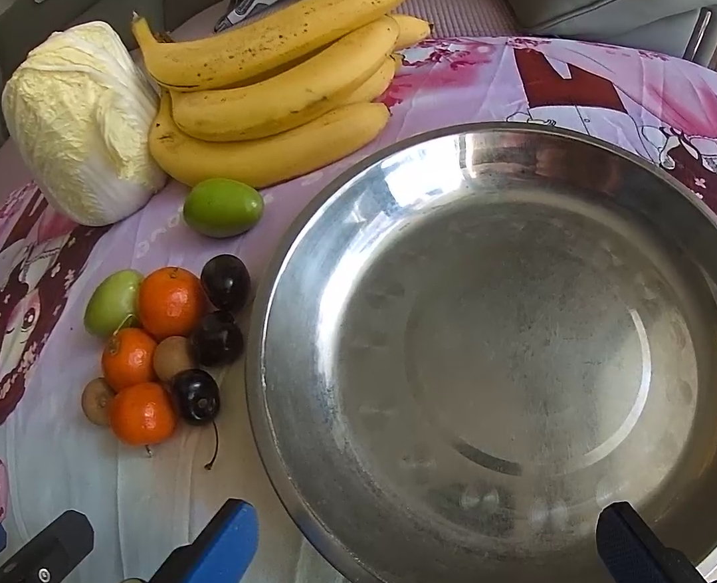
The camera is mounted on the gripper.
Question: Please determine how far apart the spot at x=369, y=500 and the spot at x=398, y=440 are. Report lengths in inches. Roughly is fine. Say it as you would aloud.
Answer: one inch

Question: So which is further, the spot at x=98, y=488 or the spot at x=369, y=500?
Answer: the spot at x=98, y=488

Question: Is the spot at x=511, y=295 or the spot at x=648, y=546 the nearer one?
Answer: the spot at x=648, y=546

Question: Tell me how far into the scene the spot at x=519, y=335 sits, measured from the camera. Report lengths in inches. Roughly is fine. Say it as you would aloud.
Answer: seven inches

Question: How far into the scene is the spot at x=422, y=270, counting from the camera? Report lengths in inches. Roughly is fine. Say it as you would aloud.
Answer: eight inches

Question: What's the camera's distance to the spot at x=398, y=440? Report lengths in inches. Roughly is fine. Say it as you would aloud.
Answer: six inches

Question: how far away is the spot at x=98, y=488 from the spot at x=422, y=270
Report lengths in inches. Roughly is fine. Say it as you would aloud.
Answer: nine inches

